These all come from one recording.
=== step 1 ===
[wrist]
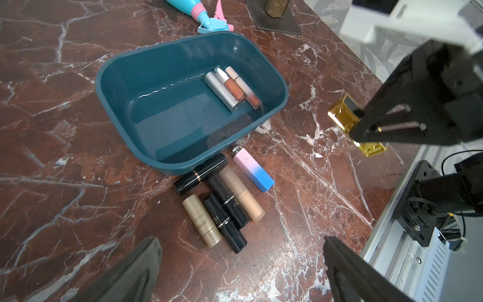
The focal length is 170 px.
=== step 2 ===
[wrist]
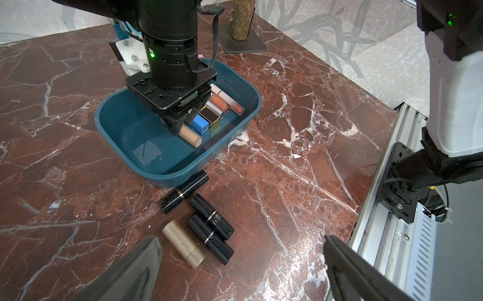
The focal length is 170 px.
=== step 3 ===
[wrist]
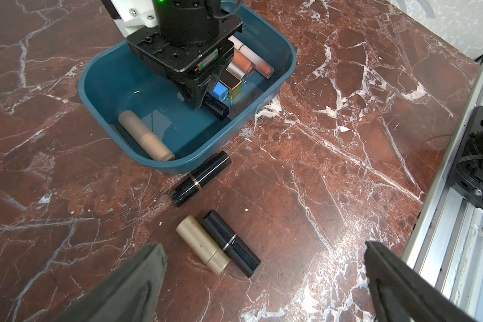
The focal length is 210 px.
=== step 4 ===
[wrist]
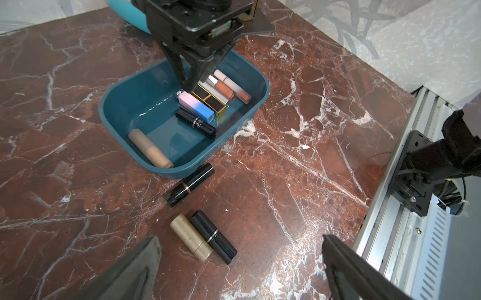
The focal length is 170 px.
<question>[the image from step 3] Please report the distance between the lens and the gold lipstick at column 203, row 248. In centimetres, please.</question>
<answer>~21.6 cm.</answer>
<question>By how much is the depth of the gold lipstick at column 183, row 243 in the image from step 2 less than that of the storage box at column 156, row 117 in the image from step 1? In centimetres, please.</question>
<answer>4.2 cm.</answer>
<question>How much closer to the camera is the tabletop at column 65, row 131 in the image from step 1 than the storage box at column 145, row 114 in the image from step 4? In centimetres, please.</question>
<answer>7.8 cm.</answer>
